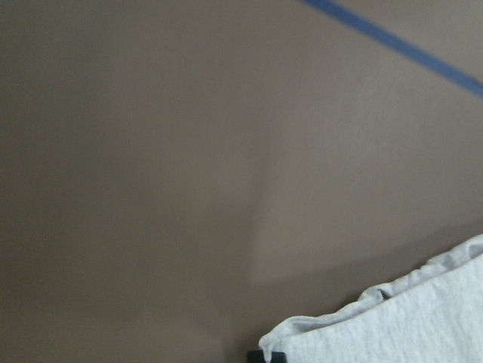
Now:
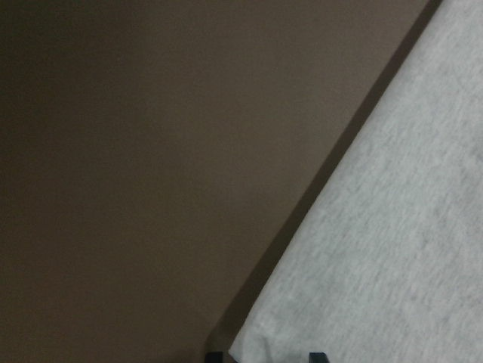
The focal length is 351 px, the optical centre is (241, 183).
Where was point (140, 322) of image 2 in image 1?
out of view
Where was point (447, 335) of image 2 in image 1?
out of view
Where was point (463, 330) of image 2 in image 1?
out of view
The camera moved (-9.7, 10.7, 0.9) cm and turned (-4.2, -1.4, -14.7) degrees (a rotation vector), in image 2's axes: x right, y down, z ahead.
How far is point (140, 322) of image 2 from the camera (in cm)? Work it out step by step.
Match in image 1: out of view, so can't triangulate
Depth ~ 15.5 cm
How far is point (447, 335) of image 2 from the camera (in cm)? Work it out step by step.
Match in image 1: out of view, so can't triangulate
Depth ~ 18.4 cm
